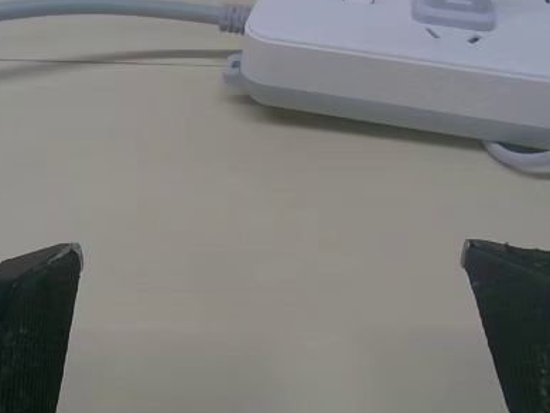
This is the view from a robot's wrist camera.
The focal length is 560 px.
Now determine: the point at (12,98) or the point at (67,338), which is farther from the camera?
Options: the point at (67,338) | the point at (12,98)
the point at (12,98)
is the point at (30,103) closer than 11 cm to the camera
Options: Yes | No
No
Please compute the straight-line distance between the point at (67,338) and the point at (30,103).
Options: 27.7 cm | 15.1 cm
15.1 cm
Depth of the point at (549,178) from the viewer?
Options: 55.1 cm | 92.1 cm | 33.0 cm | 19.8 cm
19.8 cm
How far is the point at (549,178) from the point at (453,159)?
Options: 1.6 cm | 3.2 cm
3.2 cm
